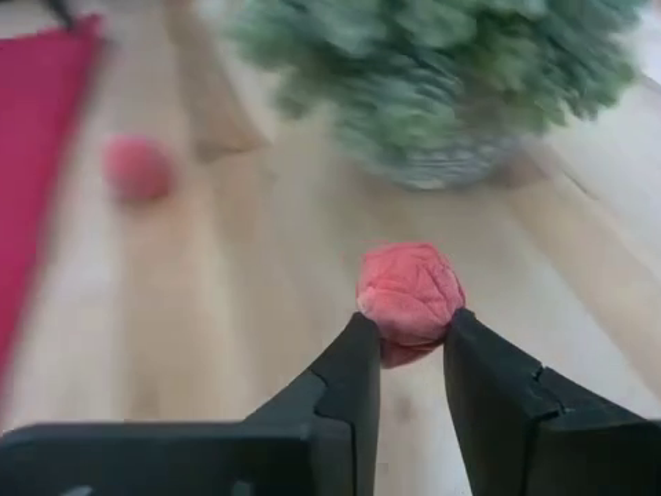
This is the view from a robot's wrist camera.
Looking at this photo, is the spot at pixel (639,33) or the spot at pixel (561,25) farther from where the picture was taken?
the spot at pixel (639,33)
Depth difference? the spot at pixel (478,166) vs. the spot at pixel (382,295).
80 millimetres
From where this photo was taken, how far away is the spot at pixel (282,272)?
193 millimetres
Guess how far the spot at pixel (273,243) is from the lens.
203 millimetres
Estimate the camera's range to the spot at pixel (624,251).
177 millimetres
